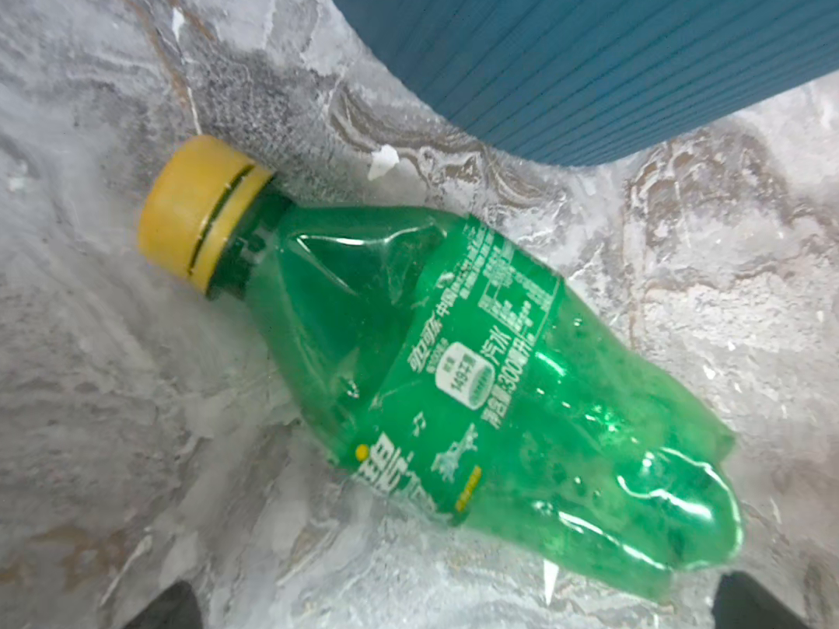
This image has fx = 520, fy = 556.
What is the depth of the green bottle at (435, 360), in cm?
11.8
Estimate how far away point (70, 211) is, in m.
0.121
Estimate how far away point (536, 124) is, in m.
0.159
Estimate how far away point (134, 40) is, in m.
0.131
